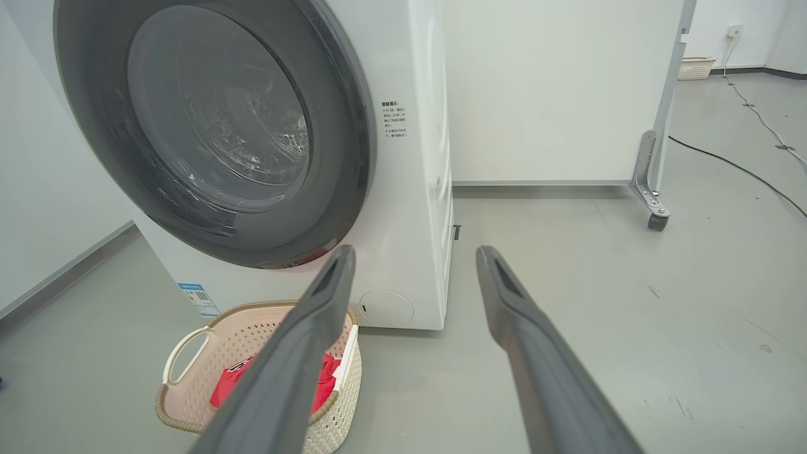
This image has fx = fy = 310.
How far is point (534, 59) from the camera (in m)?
0.803
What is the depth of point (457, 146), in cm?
99.1
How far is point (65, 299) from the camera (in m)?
0.886
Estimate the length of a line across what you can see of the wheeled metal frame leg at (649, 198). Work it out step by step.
Real size ≈ 25.0 cm
Opposite edges: (640, 143), (654, 229)
Size in the image = √((654 − 640)² + (229 − 143)²) = 87 px
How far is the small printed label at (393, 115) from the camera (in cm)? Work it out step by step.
Real size ≈ 4.4 cm
Opposite edges: (393, 101), (395, 137)
Size in the image = √((395 − 393)² + (137 − 101)²) = 36 px
Distance = focal length × real size ÷ size in the image = 310 × 4.4 ÷ 36 = 37.9 cm
